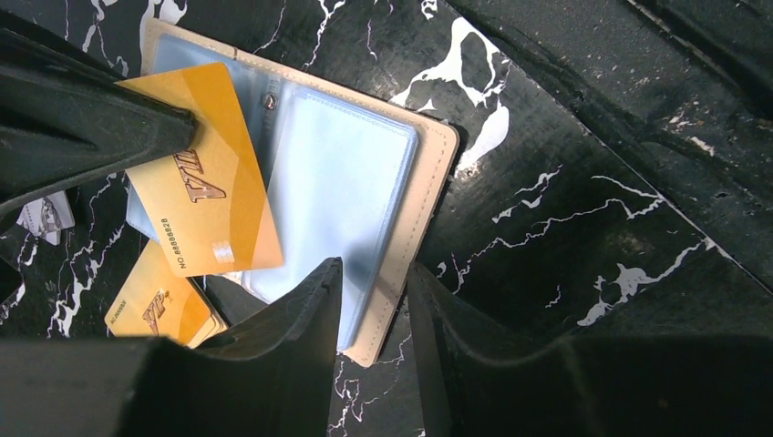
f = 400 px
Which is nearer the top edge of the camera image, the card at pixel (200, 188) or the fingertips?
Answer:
the card at pixel (200, 188)
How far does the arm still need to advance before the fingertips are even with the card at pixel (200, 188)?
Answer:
about 30 millimetres
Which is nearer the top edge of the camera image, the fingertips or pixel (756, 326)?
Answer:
the fingertips
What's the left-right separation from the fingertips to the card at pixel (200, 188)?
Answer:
70 millimetres to the left
